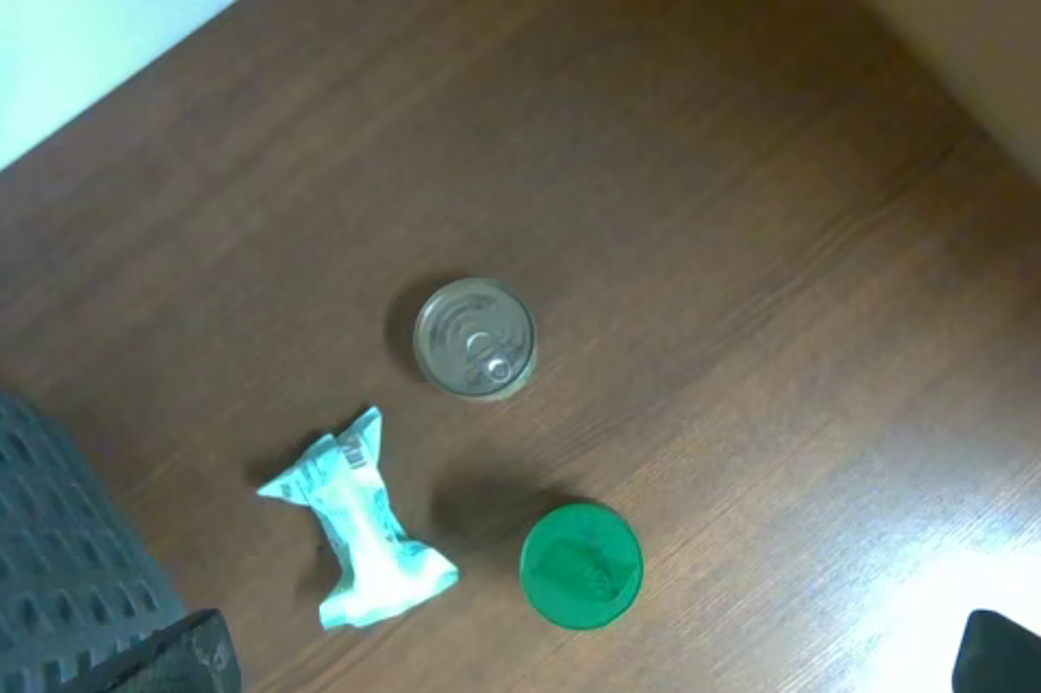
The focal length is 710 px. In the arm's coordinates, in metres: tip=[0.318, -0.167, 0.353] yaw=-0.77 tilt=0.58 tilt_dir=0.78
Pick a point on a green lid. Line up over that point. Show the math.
Green lid: at (579, 561)
Where the gripper would land: (593, 537)
Offset right in the picture ≈ -0.008 m
Offset up in the picture ≈ -0.012 m
Picture right, in the arm's axes = (cos(yaw), sin(yaw)) = (cos(-0.77), sin(-0.77)) = (0.718, -0.696)
Picture up, in the arm's axes = (-sin(yaw), cos(yaw)) = (0.696, 0.718)
Move = offset right × picture right + offset up × picture up = -0.008 × (0.718, -0.696) + (-0.012) × (0.696, 0.718) = (-0.014, -0.003) m
Target = tip + move = (0.318, -0.167) + (-0.014, -0.003) = (0.304, -0.170) m
Length of the move = √((-0.014)² + (-0.003)²) = 0.014 m
Lined up before the move (within 0.02 m)? 0.014 < 0.02, so yes
